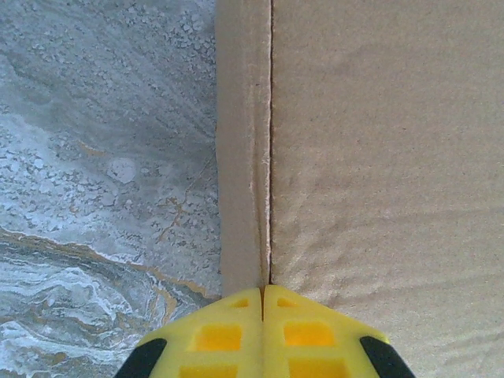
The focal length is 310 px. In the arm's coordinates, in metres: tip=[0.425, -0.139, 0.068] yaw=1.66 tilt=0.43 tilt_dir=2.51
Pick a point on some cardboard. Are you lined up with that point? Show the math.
Cardboard: at (361, 124)
Going straight down, the gripper lands at: (234, 262)
Offset right in the image ≈ 0.059 m
Offset up in the image ≈ 0.058 m
Image right, in the arm's axes = (cos(yaw), sin(yaw)) = (cos(1.66), sin(1.66)) = (-0.089, 0.996)
Image up, in the arm's axes = (-sin(yaw), cos(yaw)) = (-0.996, -0.089)
Move = offset right * image right + offset up * image up = 0.059 * (-0.089, 0.996) + 0.058 * (-0.996, -0.089) = (-0.063, 0.054) m
New position = tip + move = (0.425, -0.139) + (-0.063, 0.054) = (0.362, -0.085) m
Distance to move = sqrt((-0.063)^2 + 0.054^2) = 0.083 m
Lined up (within 0.02 m)? 0.083 >= 0.02, so no
